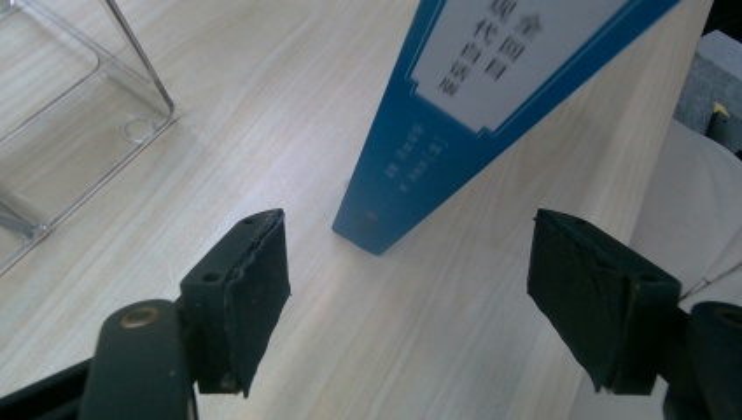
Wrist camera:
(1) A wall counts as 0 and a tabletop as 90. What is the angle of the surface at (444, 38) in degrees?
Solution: around 2 deg
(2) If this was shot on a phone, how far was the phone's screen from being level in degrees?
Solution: around 21 deg
